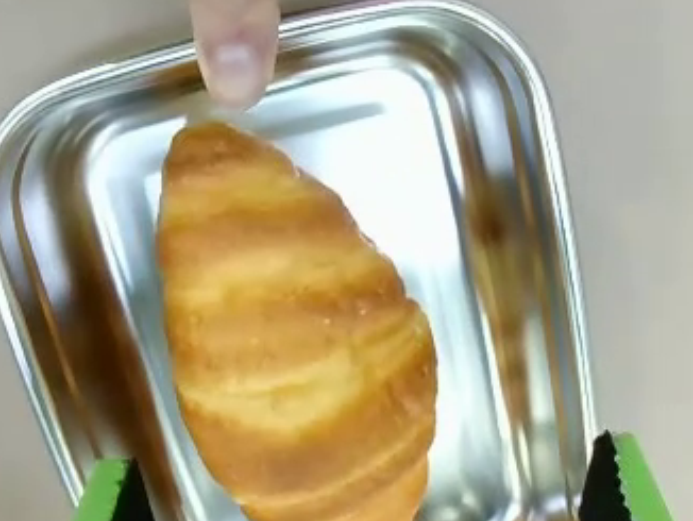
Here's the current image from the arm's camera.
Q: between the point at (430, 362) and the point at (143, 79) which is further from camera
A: point at (430, 362)
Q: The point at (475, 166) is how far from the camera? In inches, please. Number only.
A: 8.3
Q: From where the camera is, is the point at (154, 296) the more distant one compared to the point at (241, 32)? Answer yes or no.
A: yes
